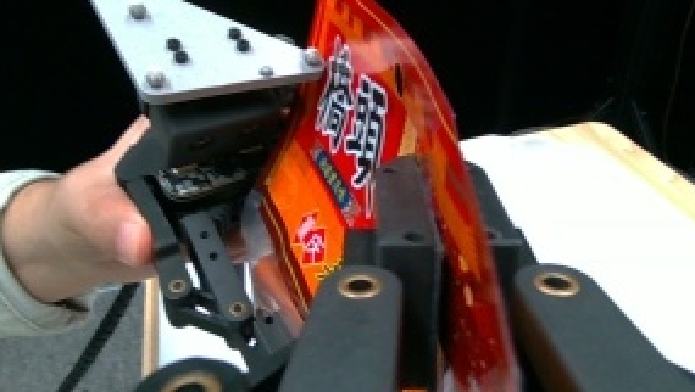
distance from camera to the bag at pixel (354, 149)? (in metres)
0.156 m
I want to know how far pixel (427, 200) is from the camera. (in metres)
0.090 m
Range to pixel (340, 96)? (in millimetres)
167 mm
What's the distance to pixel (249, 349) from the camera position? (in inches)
7.3 in
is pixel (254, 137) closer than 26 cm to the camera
Yes
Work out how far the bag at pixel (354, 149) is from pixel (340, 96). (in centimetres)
2.1 cm
